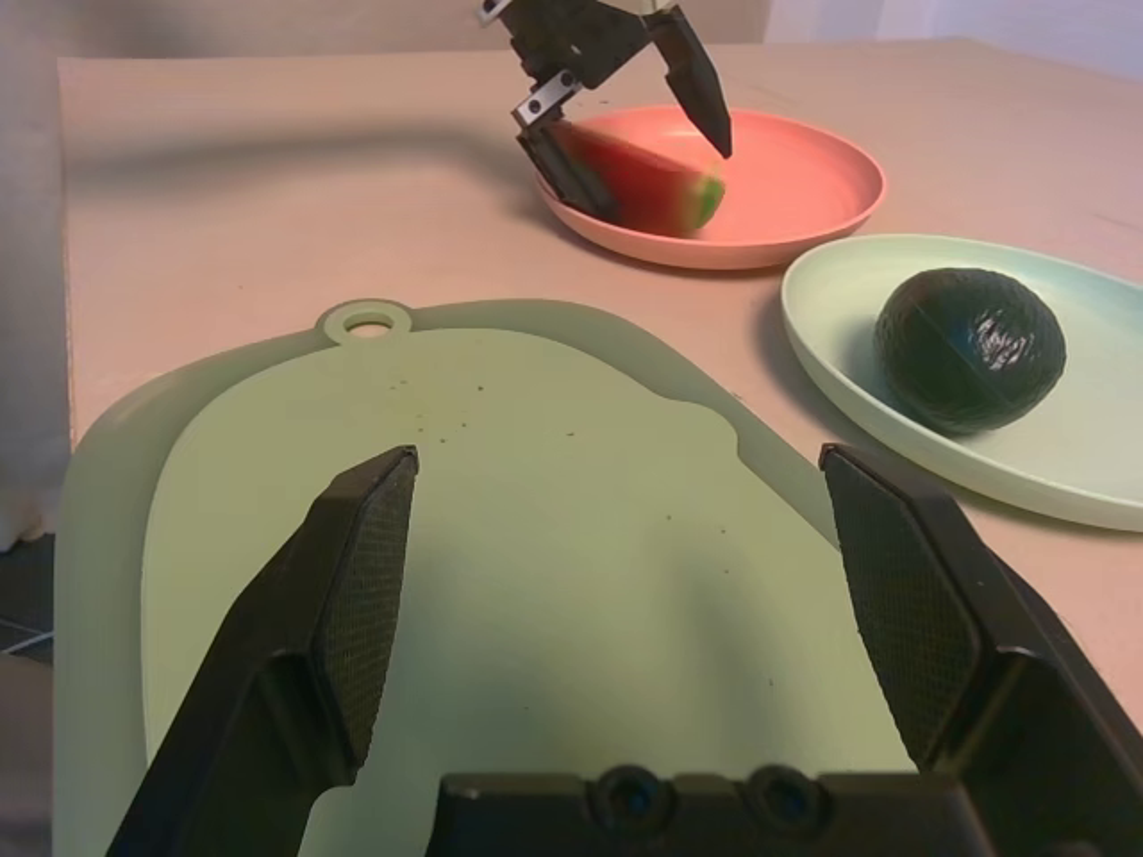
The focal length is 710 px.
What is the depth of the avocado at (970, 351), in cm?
22.9
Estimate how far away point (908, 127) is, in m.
0.532
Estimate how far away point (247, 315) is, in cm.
28.2
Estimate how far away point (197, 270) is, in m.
0.306
